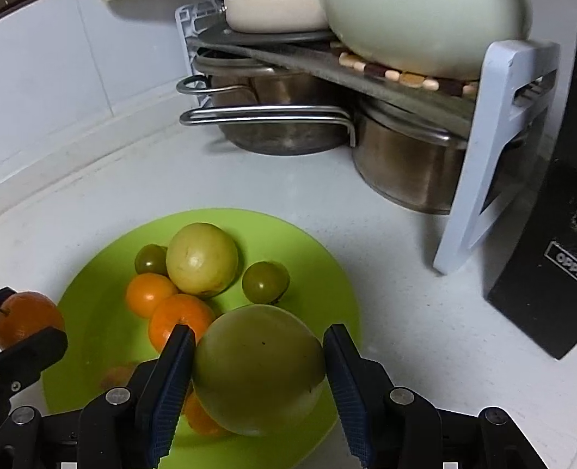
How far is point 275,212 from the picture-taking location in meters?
0.301

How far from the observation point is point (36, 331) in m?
0.121

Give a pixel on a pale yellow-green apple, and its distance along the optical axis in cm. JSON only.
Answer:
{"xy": [202, 257], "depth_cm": 20.6}

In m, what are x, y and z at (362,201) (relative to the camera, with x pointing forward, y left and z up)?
(0.305, -0.068, 0.030)

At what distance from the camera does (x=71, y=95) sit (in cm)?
34.6

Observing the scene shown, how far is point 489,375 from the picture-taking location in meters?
0.178

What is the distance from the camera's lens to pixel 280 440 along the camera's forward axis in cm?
14.9

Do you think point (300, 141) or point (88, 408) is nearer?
point (88, 408)

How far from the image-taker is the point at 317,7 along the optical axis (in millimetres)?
251

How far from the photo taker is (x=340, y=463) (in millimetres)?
152

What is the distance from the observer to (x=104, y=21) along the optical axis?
317mm

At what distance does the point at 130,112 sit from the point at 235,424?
434 millimetres

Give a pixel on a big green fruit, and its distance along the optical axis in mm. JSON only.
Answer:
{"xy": [258, 371], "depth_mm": 94}

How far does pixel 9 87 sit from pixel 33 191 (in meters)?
0.152

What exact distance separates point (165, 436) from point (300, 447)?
10.0 cm

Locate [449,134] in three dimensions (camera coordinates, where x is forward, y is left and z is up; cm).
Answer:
(21.8, -11.9, 7.2)

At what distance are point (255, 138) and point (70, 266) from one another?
232 millimetres

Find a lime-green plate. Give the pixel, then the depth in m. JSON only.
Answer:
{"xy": [325, 281], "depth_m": 0.221}

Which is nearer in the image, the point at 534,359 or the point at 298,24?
the point at 534,359

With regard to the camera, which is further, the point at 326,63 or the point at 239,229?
the point at 239,229
